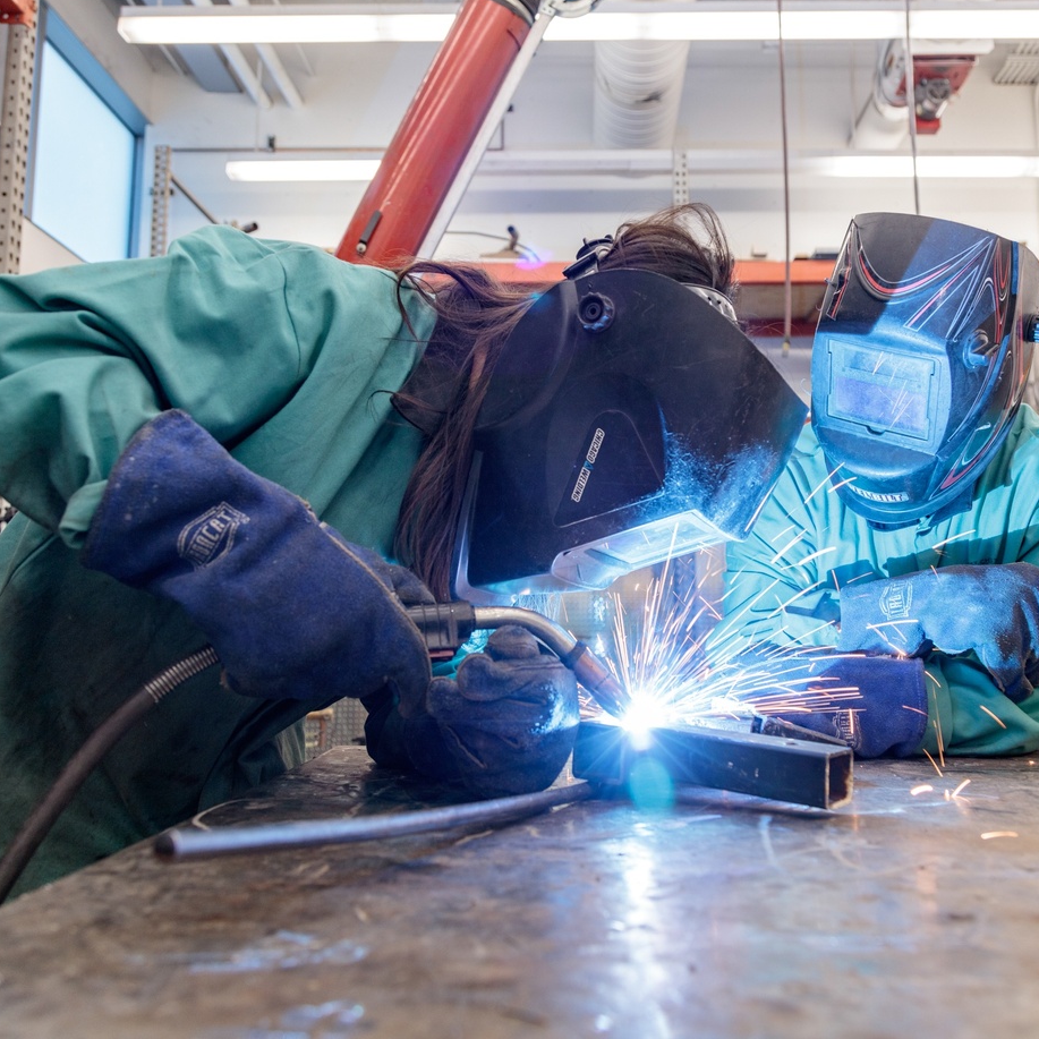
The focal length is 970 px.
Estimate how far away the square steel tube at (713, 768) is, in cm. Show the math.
Opposite edges: (575, 749), (852, 777)
Real span ≈ 26.1 cm
Span in the image = √((852 - 575)² + (777 - 749)²) = 278 px
Distance = focal length × real span / span in the image = 970 × 26.1 / 278 = 91.1 cm
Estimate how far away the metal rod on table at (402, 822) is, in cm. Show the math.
Opposite edges: (155, 850), (588, 797)
Real span ≈ 30.9 cm
Span in the image = √((588 - 155)² + (850 - 797)²) = 436 px
Distance = focal length × real span / span in the image = 970 × 30.9 / 436 = 68.7 cm
